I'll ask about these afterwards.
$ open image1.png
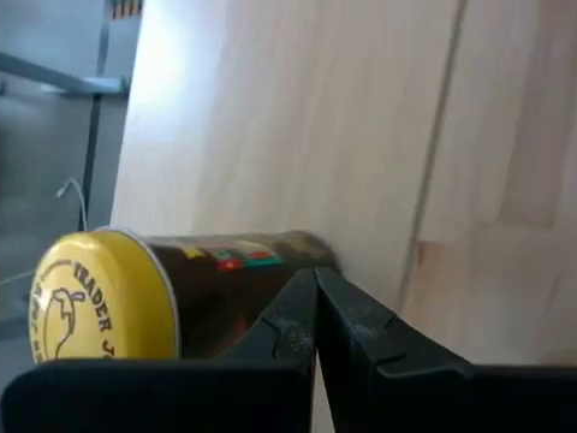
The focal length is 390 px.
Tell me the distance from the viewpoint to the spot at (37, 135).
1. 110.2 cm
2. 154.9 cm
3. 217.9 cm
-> 3
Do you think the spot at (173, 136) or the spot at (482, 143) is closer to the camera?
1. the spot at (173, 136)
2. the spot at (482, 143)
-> 1
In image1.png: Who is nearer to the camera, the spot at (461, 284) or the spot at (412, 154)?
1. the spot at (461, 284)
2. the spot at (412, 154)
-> 2
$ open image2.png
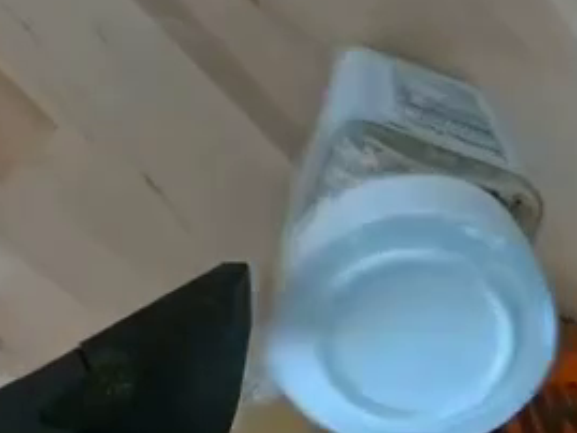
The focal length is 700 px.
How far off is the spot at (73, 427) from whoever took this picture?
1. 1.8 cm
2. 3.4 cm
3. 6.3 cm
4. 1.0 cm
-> 3
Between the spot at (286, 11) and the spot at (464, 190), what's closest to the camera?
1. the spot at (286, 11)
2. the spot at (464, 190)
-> 2
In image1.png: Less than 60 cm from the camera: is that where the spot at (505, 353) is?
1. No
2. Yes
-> 2
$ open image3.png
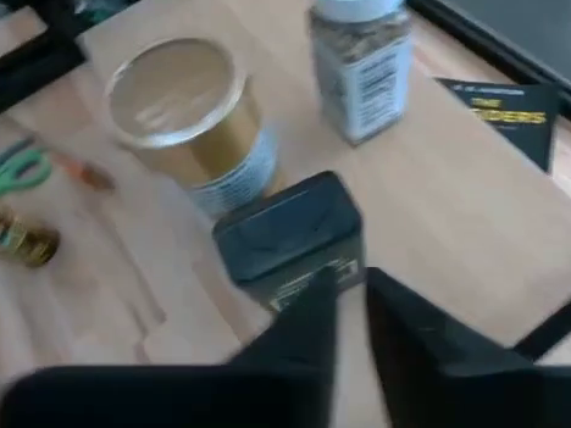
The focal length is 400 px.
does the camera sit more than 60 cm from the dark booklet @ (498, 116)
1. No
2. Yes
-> 1
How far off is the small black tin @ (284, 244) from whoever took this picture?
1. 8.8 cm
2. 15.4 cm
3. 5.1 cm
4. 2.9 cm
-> 2
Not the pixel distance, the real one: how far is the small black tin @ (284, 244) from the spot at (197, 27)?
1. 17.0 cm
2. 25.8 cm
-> 2
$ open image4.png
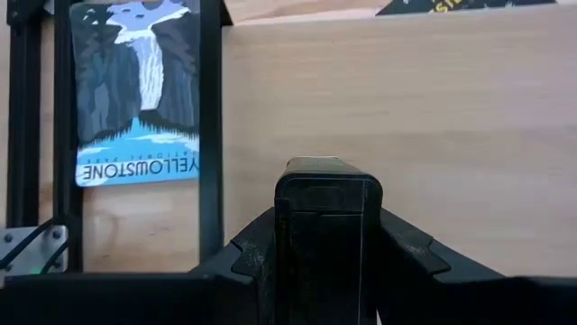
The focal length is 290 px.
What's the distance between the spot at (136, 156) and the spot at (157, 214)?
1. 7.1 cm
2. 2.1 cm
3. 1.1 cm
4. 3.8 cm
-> 1
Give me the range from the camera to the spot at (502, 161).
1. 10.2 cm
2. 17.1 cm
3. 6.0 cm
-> 2
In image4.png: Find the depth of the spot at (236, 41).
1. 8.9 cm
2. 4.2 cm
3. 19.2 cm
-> 3
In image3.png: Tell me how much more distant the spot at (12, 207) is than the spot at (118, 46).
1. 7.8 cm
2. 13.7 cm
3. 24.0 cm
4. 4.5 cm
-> 2
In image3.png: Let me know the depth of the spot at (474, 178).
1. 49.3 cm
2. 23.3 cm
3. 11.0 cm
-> 2
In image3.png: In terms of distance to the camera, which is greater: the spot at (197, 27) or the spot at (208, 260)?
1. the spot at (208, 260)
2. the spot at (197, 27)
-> 1
